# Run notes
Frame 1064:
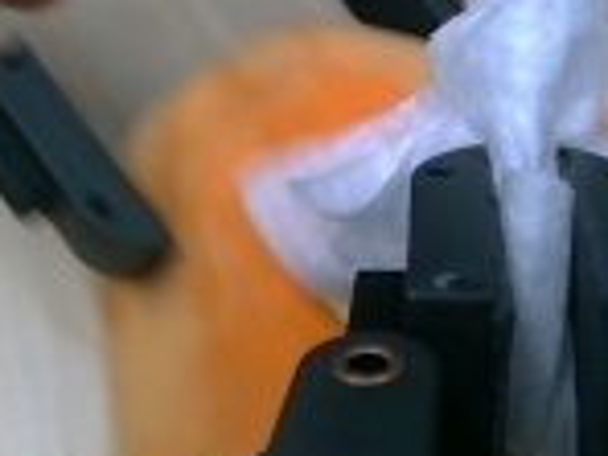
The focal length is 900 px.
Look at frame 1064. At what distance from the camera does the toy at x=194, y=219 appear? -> 13 cm
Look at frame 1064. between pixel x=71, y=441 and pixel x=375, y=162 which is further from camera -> pixel x=71, y=441
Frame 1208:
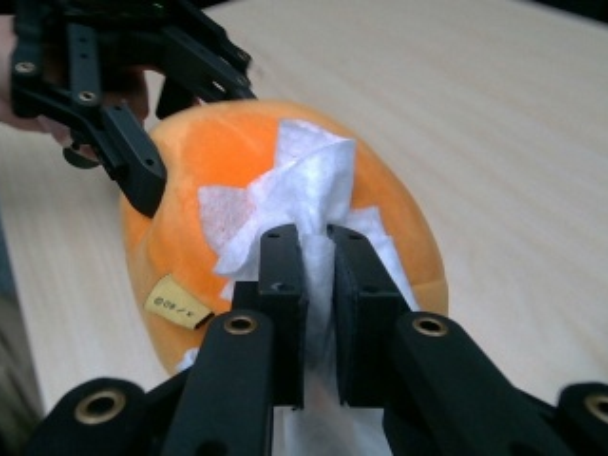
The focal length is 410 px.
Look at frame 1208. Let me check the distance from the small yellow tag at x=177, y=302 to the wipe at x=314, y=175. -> 5 cm
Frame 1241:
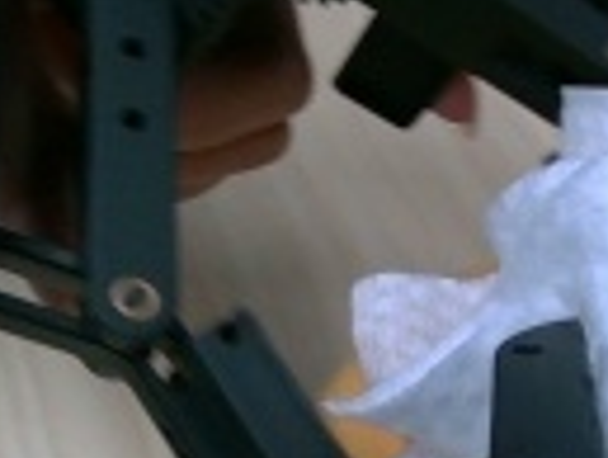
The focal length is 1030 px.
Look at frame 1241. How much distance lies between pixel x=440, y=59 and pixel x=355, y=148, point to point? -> 14 cm
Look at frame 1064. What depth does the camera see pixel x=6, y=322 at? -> 25 cm
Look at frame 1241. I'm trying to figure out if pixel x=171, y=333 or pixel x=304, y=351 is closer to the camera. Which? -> pixel x=171, y=333
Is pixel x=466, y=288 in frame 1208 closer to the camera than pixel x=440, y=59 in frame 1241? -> no
